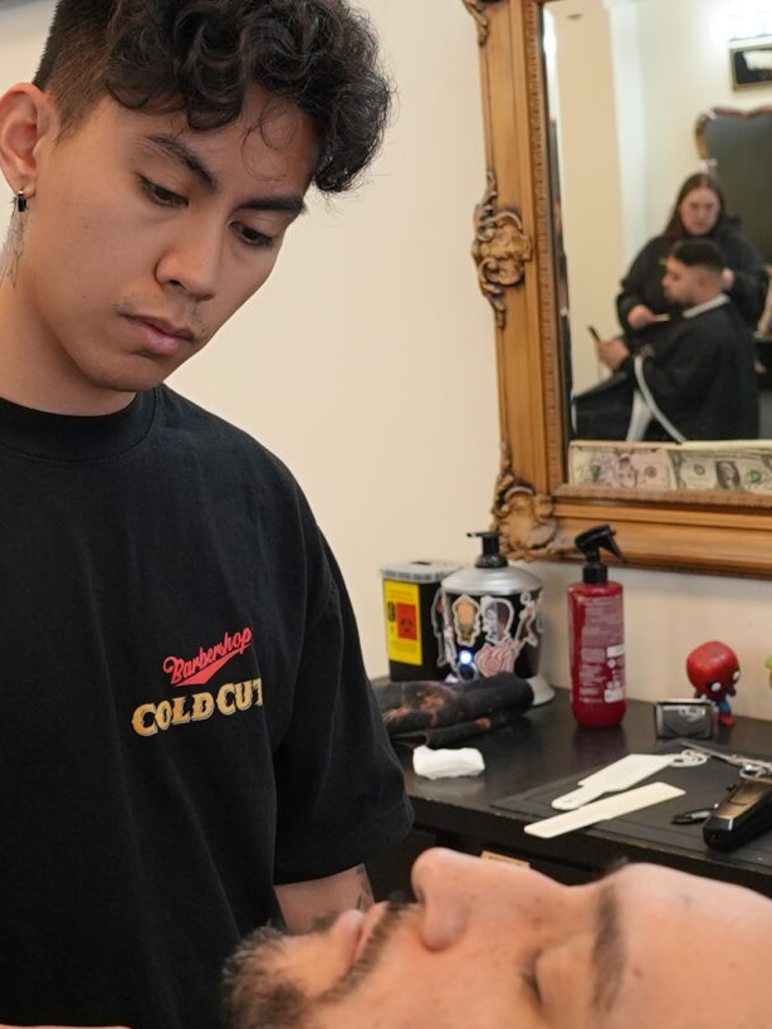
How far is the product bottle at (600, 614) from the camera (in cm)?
223.1
